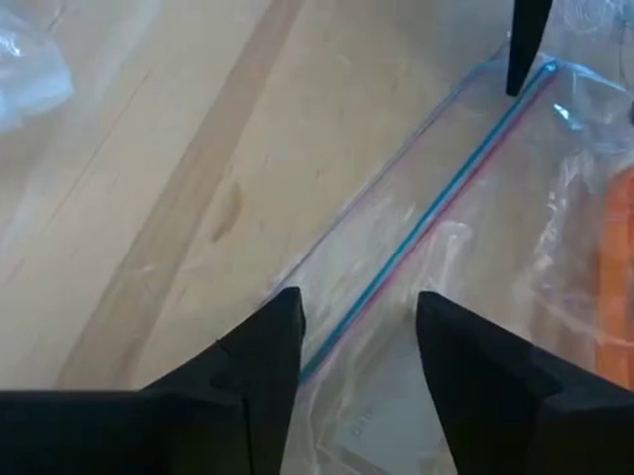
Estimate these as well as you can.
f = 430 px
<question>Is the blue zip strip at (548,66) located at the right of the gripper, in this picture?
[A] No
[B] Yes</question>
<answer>B</answer>
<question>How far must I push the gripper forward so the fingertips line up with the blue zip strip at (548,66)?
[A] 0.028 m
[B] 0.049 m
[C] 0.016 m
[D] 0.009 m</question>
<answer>B</answer>
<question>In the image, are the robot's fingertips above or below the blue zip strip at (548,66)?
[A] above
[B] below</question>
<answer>B</answer>
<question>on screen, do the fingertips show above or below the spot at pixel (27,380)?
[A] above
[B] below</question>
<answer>A</answer>
